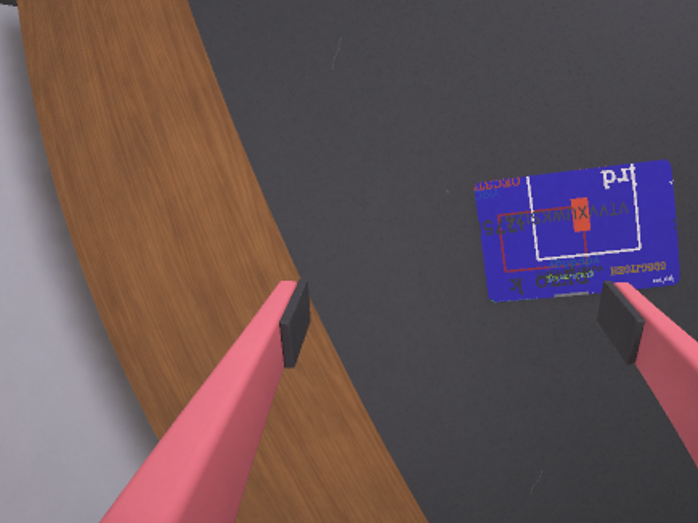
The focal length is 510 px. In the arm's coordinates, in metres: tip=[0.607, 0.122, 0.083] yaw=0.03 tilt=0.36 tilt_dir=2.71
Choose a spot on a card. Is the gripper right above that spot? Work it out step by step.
Card: at (578, 231)
Where the gripper would land: (506, 239)
Error right in the image ≈ 0.031 m
Error up in the image ≈ 0.005 m
Image right, in the arm's axes = (cos(yaw), sin(yaw)) = (cos(0.03), sin(0.03)) = (1.000, 0.030)
Image up, in the arm's axes = (-sin(yaw), cos(yaw)) = (-0.030, 1.000)
Move = error right × image right + error up × image up = 0.031 × (1.000, 0.030) + 0.005 × (-0.030, 1.000) = (0.031, 0.006) m
Target = tip + move = (0.607, 0.122) + (0.031, 0.006) = (0.638, 0.128) m
Distance to move = √(0.031² + 0.006²) = 0.032 m
Lined up (within 0.02 m)? 0.032 ≥ 0.02, so no
